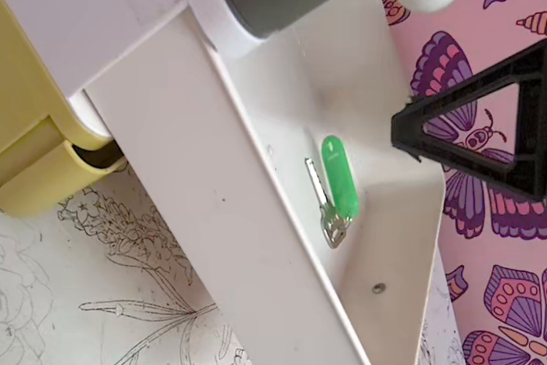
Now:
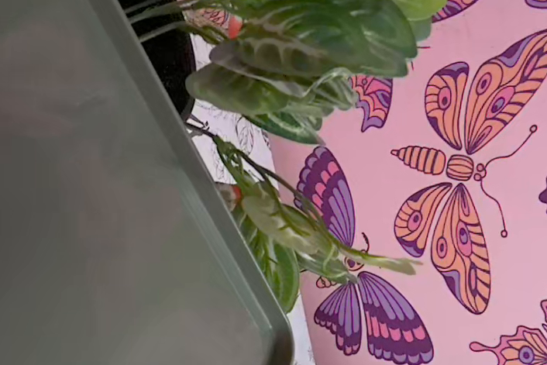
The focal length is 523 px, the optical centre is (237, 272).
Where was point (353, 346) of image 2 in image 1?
[477, 227]
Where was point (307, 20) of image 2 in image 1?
out of view
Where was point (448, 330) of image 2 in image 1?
out of view
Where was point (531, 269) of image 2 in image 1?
out of view
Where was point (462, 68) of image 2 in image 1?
out of view
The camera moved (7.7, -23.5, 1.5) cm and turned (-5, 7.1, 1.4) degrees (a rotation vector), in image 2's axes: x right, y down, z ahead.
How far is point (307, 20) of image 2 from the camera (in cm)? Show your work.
Match in image 1: out of view, so can't triangulate
Depth by eye ≈ 21.2 cm
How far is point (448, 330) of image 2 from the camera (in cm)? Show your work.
Match in image 1: out of view, so can't triangulate
Depth by eye ≈ 68.8 cm
